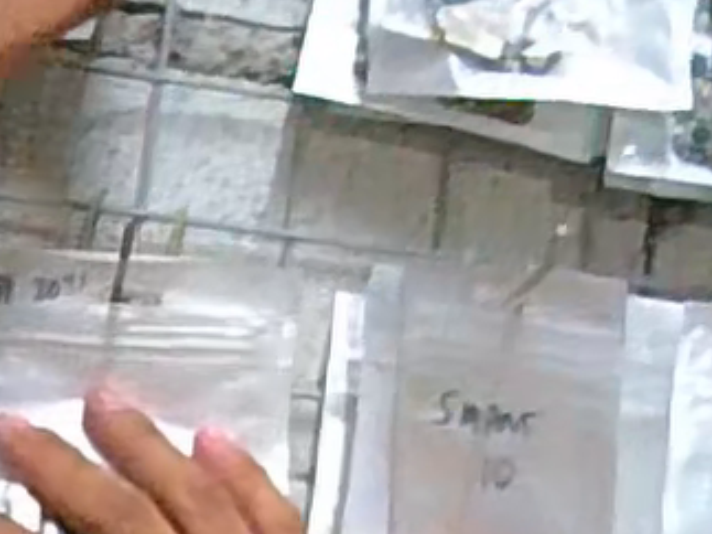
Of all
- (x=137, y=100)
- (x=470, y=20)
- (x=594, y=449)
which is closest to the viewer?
(x=594, y=449)

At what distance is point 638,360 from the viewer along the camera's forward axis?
393 millimetres

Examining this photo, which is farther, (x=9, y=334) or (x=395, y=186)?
(x=395, y=186)

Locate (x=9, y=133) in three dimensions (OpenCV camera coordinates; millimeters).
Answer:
(-123, -48, 485)

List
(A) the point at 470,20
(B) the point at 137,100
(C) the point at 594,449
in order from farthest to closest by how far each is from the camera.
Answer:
(B) the point at 137,100 > (A) the point at 470,20 > (C) the point at 594,449

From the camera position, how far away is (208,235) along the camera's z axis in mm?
490

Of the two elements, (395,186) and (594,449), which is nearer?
(594,449)

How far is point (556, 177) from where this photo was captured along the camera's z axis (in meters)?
0.505

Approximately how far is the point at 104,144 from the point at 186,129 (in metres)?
0.030

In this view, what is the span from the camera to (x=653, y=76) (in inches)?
17.24

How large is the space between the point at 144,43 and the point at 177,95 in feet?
0.077

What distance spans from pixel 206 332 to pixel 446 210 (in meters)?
0.098

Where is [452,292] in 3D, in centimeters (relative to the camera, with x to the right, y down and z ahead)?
(3.0, 0.8, 43.1)

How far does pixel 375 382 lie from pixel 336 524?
5.0cm

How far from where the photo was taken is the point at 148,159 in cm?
49.0

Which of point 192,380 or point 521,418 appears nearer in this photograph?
point 521,418

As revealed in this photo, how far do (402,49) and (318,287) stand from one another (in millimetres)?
95

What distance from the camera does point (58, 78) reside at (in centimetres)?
49.0

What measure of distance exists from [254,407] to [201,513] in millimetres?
51

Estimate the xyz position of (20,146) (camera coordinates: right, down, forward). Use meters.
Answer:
(-0.120, -0.043, 0.485)

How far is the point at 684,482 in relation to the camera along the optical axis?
42.9 centimetres

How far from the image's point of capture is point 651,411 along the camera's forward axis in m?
0.398

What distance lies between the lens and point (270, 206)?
49.4cm
